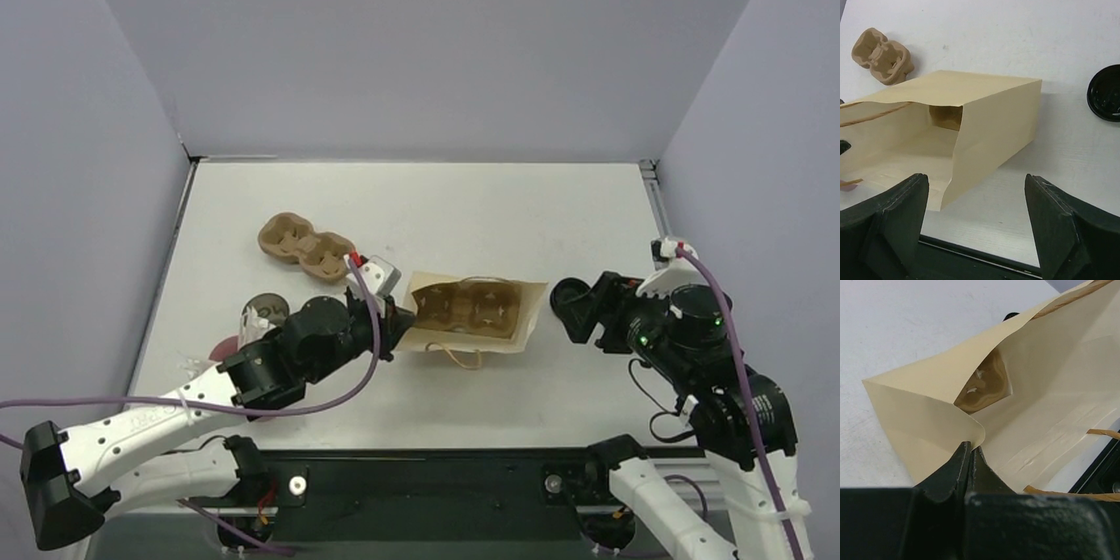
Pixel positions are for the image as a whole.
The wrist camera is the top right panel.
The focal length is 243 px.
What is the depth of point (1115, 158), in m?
0.384
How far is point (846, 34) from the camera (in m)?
0.814
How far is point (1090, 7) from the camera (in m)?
0.463
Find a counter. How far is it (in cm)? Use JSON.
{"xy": [1076, 24], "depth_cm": 46.8}
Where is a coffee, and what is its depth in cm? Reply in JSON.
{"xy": [1119, 91], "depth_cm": 38.5}
